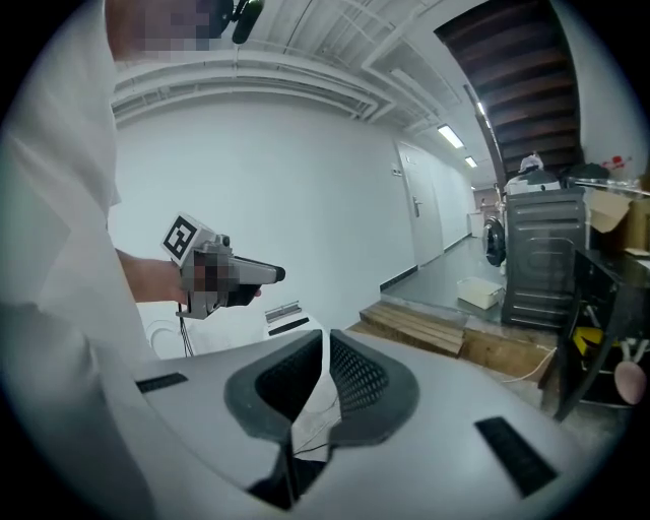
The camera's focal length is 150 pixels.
<question>How far into the scene is the point at 337,153, counting from the camera, in meters? A rough figure will do. Answer in a sentence.</question>
<answer>The estimated depth of the point at 337,153 from the camera is 1.5 m.</answer>
<question>Measure how far the point at 450,183 and the point at 223,317 are from each other. In meters, please. A rough figure will do. Answer in a sentence.</question>
<answer>The Euclidean distance from the point at 450,183 to the point at 223,317 measures 5.1 m.</answer>
<question>Does the point at 279,177 sit beyond the 2.7 m mark from the camera? Yes or no?</question>
<answer>no</answer>
<question>Give me the range from the camera to the point at 354,307. In meters, please. A rough figure will do. Answer in a sentence.</question>
<answer>The point at 354,307 has a depth from the camera of 1.6 m.</answer>
<question>What's the camera depth reading for the point at 414,289, in meters? A rough figure will do. Answer in a sentence.</question>
<answer>The distance between the lens and the point at 414,289 is 1.6 m.</answer>
<question>The point at 450,183 or the point at 233,300: which one is farther away from the camera? Answer in a sentence.</question>
<answer>Measured from the camera, the farther of the point at 450,183 and the point at 233,300 is the point at 450,183.</answer>
<question>From where this photo was taken, how far away is the point at 223,317, in meters? A rough figure will do. Answer in a sentence.</question>
<answer>In this image, the depth of the point at 223,317 is roughly 1.0 m.</answer>
